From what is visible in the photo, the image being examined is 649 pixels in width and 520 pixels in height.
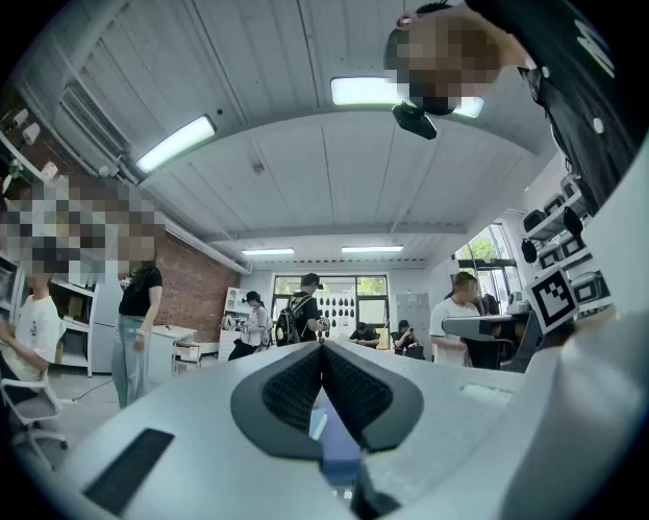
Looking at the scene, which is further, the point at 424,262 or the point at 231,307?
the point at 424,262

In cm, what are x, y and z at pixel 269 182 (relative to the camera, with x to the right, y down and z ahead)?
(-80.1, -112.7, 209.2)

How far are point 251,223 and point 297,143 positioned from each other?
2.00 meters

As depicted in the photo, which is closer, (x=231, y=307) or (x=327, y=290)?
(x=231, y=307)

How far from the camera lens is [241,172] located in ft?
6.14

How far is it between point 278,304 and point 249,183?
391.7 cm

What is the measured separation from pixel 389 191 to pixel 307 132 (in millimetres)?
1402

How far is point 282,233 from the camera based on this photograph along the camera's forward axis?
314.4 centimetres

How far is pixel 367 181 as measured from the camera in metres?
2.04

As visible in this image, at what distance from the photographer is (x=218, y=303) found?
396.5 cm

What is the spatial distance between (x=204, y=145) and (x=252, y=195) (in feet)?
3.58

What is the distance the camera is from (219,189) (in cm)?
211.3

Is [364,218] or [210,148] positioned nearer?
[210,148]

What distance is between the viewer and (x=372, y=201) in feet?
7.87

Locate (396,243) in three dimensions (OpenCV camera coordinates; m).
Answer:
(1.774, -0.414, 3.685)

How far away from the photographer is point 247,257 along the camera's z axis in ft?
15.60

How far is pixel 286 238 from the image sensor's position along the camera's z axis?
10.352 feet

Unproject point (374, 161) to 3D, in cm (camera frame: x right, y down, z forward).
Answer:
(62.0, -122.9, 172.2)

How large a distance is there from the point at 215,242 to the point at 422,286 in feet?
19.61

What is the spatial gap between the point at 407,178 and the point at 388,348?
14.648ft

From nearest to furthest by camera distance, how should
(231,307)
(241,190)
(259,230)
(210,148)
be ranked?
1. (210,148)
2. (241,190)
3. (259,230)
4. (231,307)

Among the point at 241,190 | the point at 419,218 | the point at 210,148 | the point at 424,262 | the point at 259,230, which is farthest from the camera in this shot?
the point at 424,262

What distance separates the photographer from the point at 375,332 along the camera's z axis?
3.58m
